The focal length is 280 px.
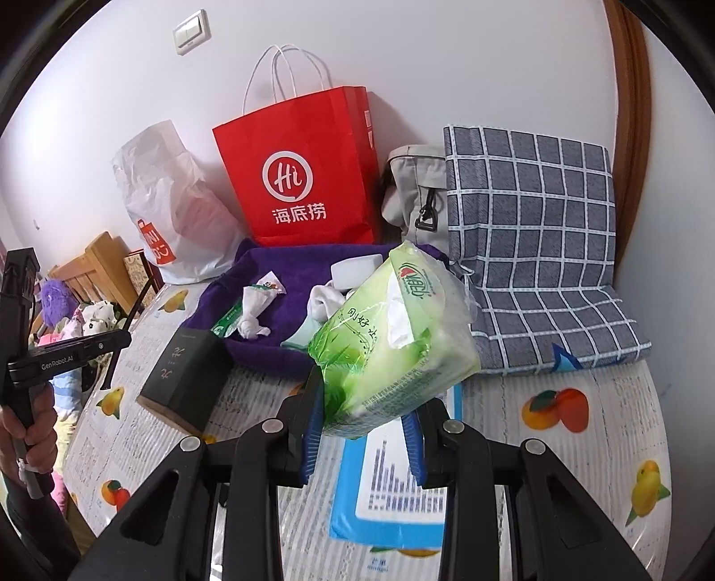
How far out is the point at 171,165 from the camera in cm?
32.9

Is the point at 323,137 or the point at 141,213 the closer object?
the point at 323,137

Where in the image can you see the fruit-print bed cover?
(581, 447)

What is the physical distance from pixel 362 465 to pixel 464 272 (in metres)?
0.251

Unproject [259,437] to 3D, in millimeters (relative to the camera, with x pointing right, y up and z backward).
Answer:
(-29, -38, -68)

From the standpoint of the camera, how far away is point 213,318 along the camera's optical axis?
14.80 inches

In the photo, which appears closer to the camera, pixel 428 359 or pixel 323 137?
pixel 428 359

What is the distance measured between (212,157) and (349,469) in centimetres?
61.0

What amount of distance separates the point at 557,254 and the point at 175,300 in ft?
2.180

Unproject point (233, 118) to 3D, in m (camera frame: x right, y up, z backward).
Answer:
(-0.253, 0.362, -0.407)

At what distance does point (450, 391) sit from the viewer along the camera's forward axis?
0.661ft

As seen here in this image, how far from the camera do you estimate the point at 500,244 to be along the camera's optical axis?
1.006 ft

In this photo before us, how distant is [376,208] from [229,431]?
0.379 metres

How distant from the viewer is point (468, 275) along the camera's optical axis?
323 millimetres

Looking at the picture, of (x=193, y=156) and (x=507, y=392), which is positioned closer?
(x=507, y=392)

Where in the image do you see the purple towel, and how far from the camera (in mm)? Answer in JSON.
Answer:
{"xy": [286, 277], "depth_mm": 441}

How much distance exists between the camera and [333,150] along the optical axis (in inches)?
13.33

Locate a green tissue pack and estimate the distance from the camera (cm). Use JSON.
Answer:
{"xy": [393, 344], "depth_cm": 7.7}

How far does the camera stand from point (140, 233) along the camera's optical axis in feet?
1.350

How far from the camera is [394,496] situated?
5.95 inches
